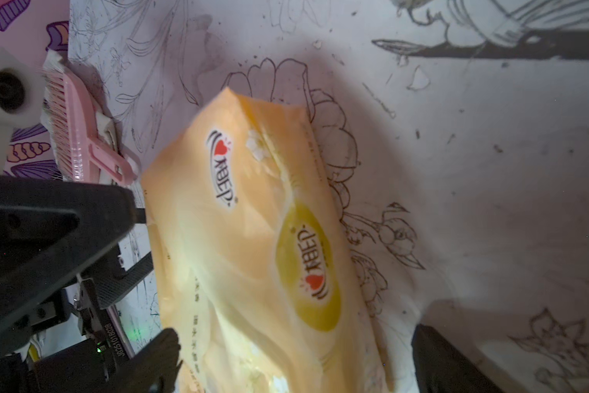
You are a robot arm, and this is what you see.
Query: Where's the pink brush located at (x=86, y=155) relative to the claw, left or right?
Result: left
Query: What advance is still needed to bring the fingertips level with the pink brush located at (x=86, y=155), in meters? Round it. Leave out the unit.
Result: 0.21
